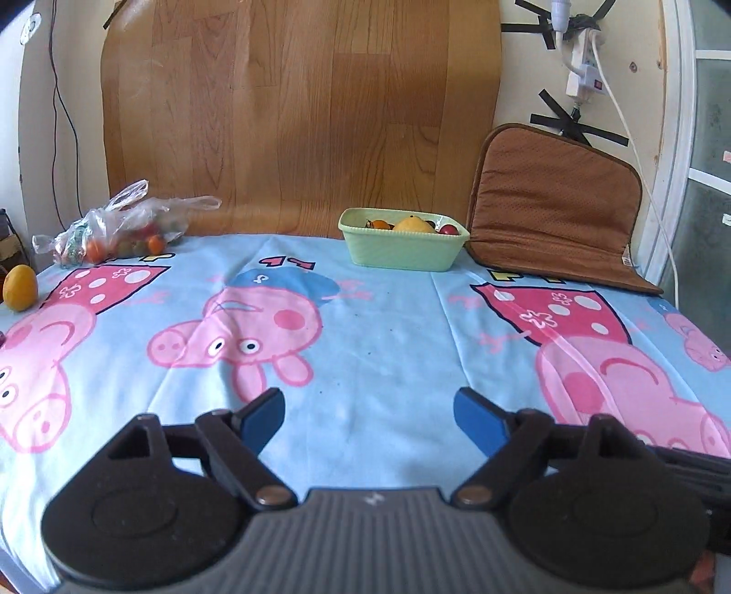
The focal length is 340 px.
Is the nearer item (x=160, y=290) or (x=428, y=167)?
(x=160, y=290)

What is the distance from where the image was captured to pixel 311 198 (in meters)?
0.567

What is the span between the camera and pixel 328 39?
40.7 cm

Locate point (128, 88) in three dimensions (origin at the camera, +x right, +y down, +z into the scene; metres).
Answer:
(-0.479, -0.437, 0.418)

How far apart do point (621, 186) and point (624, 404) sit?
51.5cm

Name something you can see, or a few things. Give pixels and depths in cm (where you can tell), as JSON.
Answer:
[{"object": "loose yellow fruit", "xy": [20, 287]}, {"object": "cartoon-pig tablecloth", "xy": [375, 329], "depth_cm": 30.6}, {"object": "wood-grain sheet", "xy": [297, 105], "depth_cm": 47.1}, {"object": "brown cushion", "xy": [553, 205], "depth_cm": 54.0}]

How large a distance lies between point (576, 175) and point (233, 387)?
24.64 inches

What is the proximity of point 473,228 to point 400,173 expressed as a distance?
0.158 meters

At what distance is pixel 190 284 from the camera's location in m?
0.361

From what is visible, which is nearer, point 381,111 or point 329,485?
point 329,485

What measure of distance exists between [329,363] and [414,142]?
41.8cm

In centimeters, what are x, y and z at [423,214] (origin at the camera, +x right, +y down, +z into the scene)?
(8.2, -16.7, 55.3)

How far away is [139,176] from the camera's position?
52.6 centimetres

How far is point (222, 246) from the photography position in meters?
0.478

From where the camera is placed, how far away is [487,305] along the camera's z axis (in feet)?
1.175

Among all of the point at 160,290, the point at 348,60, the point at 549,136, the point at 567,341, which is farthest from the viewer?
the point at 549,136

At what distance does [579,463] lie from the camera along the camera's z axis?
0.199ft

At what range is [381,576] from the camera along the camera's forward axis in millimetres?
37
